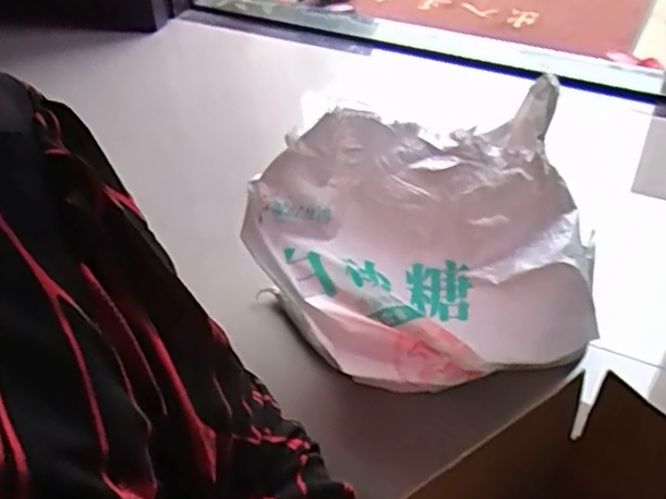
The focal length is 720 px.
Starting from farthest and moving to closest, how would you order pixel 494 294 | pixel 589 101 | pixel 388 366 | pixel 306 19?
pixel 306 19 > pixel 589 101 > pixel 388 366 > pixel 494 294

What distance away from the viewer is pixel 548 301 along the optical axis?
864mm

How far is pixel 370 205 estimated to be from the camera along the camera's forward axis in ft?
2.808

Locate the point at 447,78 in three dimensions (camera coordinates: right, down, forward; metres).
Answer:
(0.303, -0.451, 1.905)

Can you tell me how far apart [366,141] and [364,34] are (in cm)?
121.2

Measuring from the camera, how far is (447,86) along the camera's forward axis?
1933 millimetres

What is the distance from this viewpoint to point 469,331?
89.5 cm

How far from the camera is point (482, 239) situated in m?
0.869

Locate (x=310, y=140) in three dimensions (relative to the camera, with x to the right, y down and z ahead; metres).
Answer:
(-0.029, -0.141, 0.930)

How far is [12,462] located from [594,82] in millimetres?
1833

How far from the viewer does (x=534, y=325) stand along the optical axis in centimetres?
88.4

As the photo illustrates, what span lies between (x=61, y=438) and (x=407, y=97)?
188.1 cm

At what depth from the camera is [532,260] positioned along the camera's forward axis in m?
0.859

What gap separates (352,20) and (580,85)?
654 mm

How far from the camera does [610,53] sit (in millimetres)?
2130

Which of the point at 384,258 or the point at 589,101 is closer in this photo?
the point at 384,258

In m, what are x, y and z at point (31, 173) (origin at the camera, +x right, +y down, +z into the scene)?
(-0.080, -0.020, 0.192)

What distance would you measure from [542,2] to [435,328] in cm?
203.4

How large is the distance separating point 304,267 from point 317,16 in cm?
131.2

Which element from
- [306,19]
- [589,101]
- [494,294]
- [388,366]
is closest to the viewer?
[494,294]

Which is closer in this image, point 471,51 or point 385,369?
point 385,369

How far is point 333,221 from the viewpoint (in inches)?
35.22

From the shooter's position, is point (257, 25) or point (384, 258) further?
point (257, 25)
